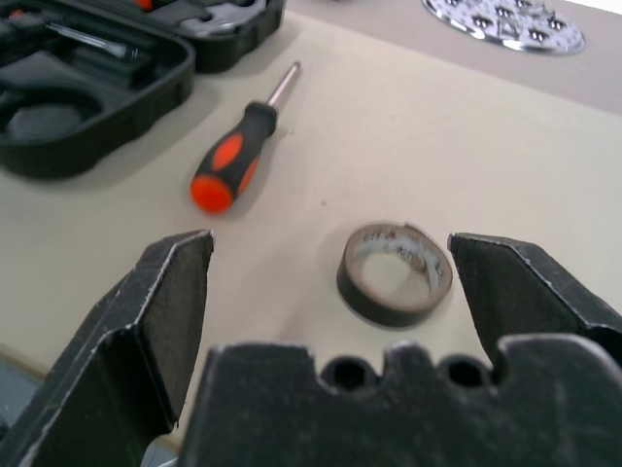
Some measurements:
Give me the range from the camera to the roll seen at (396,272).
Approx. 19 centimetres.
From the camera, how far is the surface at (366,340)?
Approx. 17 centimetres.
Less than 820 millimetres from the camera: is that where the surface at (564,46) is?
Yes.
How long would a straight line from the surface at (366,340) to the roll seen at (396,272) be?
Approx. 4 centimetres.
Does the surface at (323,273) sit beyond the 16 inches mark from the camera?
No.
